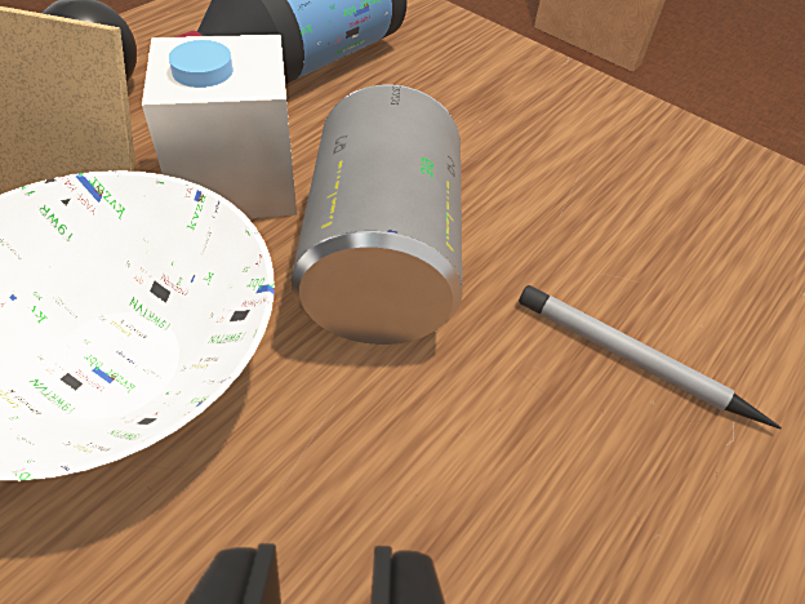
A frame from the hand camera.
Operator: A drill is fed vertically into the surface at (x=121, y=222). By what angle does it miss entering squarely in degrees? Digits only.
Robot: 47
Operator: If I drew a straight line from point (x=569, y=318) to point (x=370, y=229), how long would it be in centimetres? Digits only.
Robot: 11.7
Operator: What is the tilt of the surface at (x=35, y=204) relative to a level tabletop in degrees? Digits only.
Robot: 50
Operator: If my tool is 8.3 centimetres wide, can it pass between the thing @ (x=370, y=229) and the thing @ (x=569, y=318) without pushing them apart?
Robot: Nope.
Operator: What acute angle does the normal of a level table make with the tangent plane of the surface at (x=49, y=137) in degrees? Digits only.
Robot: 18
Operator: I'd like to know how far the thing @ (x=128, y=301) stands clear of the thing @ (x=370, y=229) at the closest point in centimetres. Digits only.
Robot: 0.8
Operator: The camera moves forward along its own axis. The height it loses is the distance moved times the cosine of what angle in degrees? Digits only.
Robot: 39
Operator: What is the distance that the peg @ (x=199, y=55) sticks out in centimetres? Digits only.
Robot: 0.8
